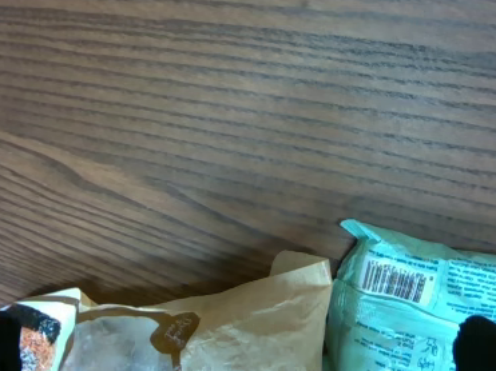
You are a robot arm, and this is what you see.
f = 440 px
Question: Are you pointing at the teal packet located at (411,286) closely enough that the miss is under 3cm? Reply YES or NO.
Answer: NO

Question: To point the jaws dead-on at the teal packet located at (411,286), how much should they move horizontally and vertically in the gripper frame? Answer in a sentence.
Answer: In the gripper's frame, pointing the fingers straight at the teal packet located at (411,286) calls for a shift of 6.7cm right and 4.4cm down.

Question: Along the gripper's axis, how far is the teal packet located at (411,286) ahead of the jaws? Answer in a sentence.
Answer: The approach-axis offset between the TCP and the teal packet located at (411,286) is 7.3cm.

